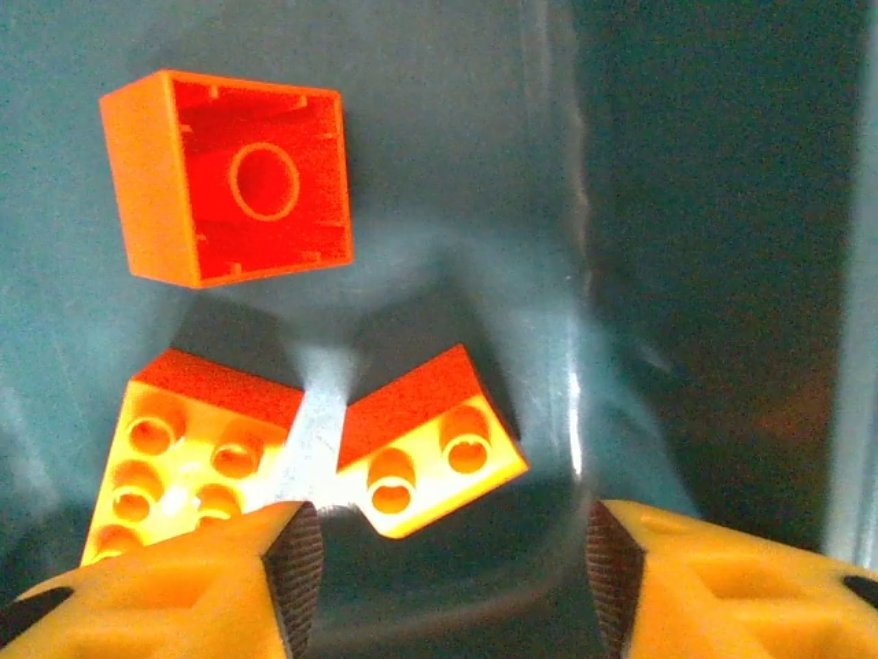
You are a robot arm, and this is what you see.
Prompt: After trading the spots of the orange brick at (202,429) and the small orange lego at (428,446), which way would the small orange lego at (428,446) have moved in the picture, right or left?
Response: left

Prompt: If the small orange lego at (428,446) were pushed straight away from the orange brick at (202,429), which way would it move from the camera's view, left or right?
Response: right

